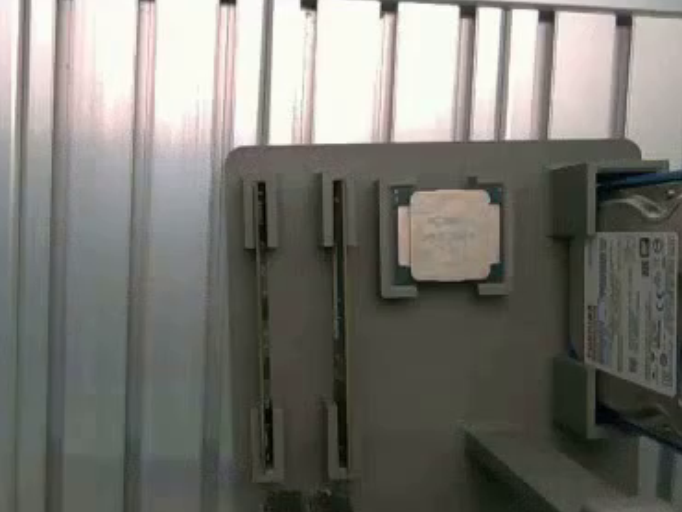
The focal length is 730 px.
Q1. Estimate the true distance between the surface at (502, 306) and the processor near (450, 234). [m]
A1. 0.048

Q2. Give the depth of the processor near (450, 234) relative to the camera. [m]
A2. 0.352

Q3. Depth reading at the surface at (478, 465)? [m]
A3. 0.369

Q4. Tell me how far into the scene the surface at (141, 183) sits, measured from the camera. [m]
A4. 0.355

Q5. does the surface at (284, 336) sit further than 0.7 metres away from the lens
Return a boolean.
A5. false

Q6. Check: the surface at (651, 23) nearer than 0.8 metres to camera? Return a boolean.
A6. true

Q7. what is distance between the surface at (284, 336) and the surface at (397, 450)
[m]
A7. 0.081

